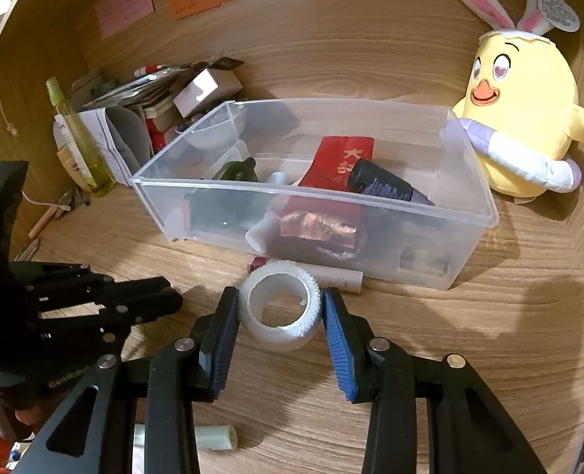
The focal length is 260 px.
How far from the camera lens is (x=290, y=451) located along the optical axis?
10.9 centimetres

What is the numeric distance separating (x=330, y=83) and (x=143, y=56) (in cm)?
33.0

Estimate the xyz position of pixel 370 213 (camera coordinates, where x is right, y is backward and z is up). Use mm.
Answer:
(42, -134, 12)

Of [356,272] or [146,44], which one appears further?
[146,44]

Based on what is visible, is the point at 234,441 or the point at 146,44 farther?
the point at 146,44

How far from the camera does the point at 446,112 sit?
204 mm

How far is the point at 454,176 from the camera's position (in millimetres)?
188

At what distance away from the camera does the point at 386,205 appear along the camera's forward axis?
12.4 centimetres

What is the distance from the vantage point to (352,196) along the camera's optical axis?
0.431 ft

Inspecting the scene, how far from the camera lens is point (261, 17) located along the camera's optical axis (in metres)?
0.254

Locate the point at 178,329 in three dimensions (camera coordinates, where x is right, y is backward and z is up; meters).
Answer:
(-0.084, -0.174, -0.070)

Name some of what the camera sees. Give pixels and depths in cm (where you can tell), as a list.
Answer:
- clear plastic bin (470,212)
- yellow chick plush (525,119)
- yellow-green bottle (75,136): 26.7 cm
- pale tube (216,436): 10.7 cm
- red booklet (342,159): 23.0 cm
- white tape roll (281,310): 17.6 cm

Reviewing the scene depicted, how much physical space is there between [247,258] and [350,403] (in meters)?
0.137

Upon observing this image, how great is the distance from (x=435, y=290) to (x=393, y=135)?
166 millimetres

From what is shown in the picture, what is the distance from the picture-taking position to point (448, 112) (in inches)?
7.99

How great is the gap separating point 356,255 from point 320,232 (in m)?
0.029

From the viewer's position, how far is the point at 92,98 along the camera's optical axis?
329 mm
